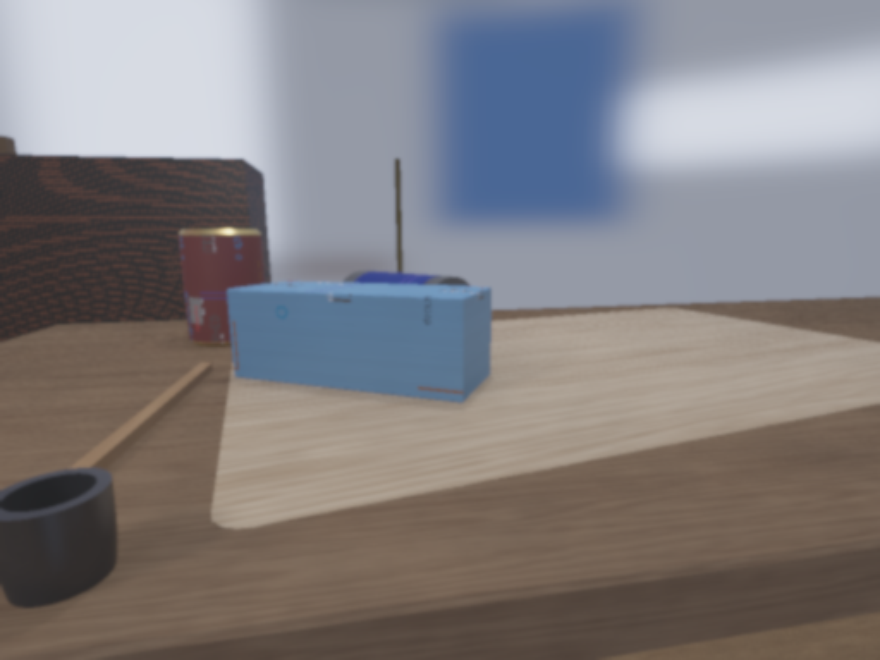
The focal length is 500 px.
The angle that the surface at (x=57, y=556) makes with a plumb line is 3°.
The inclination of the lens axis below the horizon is 11°.
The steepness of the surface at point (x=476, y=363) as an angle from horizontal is 90°.
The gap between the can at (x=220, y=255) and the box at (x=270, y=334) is 7.5 cm.
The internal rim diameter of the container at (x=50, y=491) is 2.3 cm.
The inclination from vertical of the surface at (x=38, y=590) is 7°.
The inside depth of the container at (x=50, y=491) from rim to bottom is 2.1 cm.
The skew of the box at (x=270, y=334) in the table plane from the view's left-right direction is 20°.
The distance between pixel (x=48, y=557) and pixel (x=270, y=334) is 22.0 cm.
